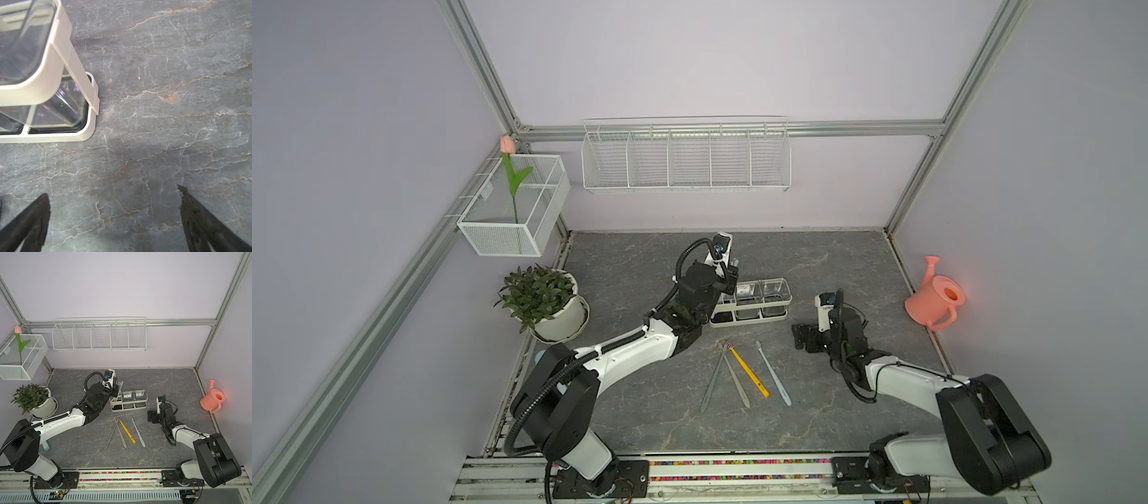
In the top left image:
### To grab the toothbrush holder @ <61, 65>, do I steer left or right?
Left.

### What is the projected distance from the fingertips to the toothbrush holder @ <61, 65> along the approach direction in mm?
42 mm.

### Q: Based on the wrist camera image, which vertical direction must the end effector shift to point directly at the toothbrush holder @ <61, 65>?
Up.

